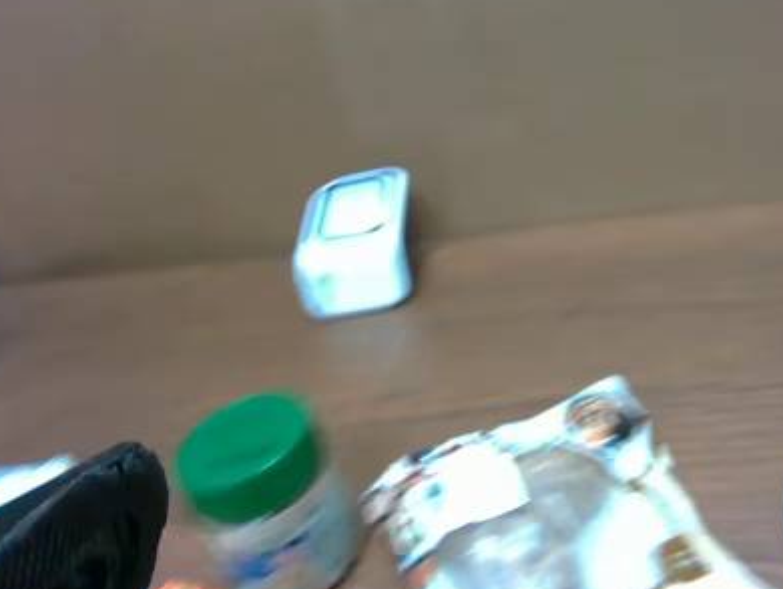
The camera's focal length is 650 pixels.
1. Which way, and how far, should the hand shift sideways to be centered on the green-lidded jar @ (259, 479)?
Looks like 9.5 centimeters left.
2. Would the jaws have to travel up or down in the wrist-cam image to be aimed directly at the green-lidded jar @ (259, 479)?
Down, in its own frame.
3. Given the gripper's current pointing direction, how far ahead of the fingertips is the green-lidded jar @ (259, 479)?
Still 13.8 centimeters.
